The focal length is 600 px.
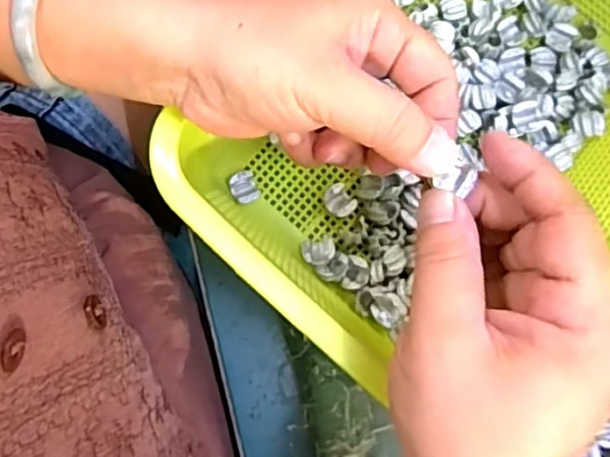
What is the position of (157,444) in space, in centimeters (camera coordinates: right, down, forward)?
(-5.4, 7.5, 22.2)

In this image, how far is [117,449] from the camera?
0.656 feet

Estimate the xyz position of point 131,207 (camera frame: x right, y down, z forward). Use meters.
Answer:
(-0.093, -0.012, 0.308)

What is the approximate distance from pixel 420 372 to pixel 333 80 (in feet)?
0.317

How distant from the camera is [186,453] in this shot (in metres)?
0.240

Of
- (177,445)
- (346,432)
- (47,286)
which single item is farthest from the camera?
(346,432)

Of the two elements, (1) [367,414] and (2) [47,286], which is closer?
(2) [47,286]

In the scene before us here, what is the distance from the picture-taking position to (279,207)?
0.327 meters

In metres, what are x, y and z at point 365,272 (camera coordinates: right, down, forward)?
(0.028, 0.020, 0.323)

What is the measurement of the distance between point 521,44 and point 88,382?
291 millimetres

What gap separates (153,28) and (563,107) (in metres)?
0.239

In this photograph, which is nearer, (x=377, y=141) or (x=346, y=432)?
(x=377, y=141)

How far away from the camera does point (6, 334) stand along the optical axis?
0.565 feet

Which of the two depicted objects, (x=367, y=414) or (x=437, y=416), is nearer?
(x=437, y=416)

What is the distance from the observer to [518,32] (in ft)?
1.157

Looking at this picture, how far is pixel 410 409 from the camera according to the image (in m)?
0.209

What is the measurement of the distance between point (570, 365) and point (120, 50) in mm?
177

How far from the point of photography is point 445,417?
0.661 ft

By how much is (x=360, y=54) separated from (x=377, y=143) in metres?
0.035

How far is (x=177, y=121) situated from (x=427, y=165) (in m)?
0.106

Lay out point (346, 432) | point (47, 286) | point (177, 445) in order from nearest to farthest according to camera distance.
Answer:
point (47, 286) < point (177, 445) < point (346, 432)

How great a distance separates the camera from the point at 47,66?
22.5cm

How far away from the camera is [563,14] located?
1.158 ft
